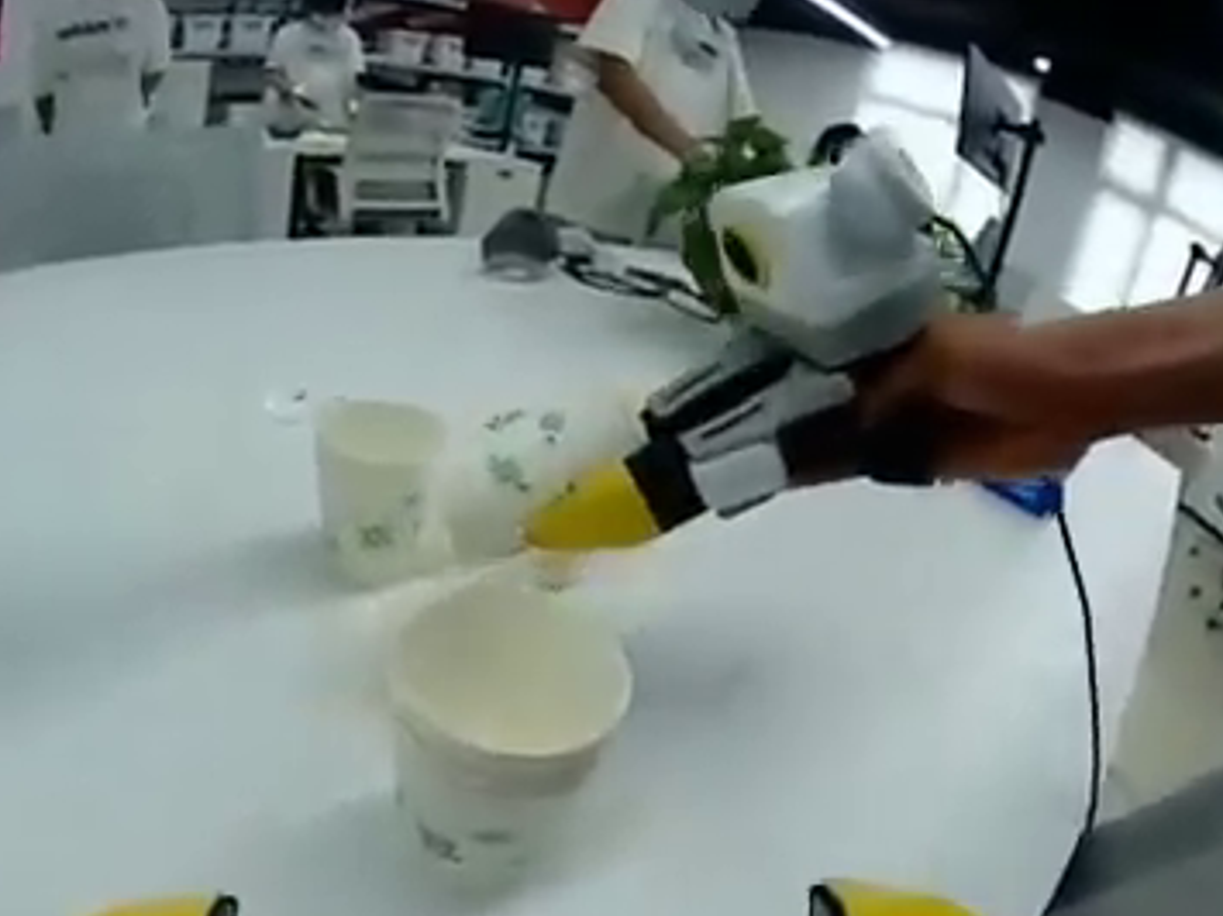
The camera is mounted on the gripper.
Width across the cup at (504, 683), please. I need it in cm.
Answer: 7.0
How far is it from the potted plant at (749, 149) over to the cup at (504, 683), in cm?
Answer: 80.2
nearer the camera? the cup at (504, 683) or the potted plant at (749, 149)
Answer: cup
